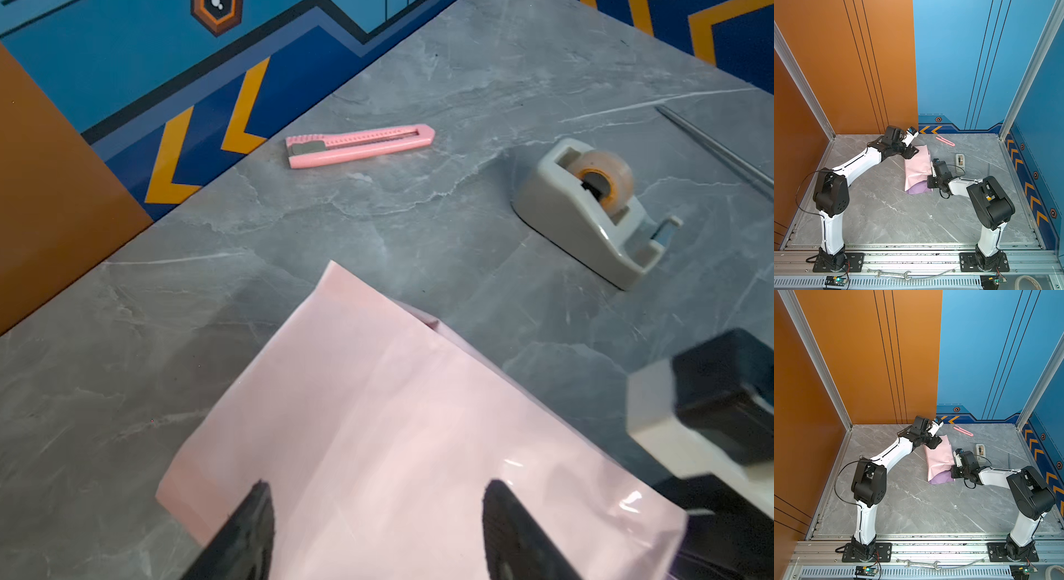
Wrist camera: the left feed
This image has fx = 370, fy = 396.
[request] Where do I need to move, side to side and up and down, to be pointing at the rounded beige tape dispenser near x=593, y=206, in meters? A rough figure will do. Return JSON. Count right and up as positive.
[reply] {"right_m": 0.17, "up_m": 0.01}
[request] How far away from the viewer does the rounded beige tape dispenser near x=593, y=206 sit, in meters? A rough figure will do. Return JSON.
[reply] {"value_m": 0.28}
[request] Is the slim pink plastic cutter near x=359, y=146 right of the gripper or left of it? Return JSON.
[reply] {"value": "left"}
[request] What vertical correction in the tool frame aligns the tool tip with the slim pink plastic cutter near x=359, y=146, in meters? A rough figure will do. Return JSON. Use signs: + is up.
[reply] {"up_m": 0.04}
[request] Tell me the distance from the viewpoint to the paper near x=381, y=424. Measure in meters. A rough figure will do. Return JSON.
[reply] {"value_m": 0.18}
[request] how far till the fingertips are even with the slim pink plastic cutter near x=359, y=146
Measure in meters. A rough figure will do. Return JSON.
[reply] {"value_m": 0.31}
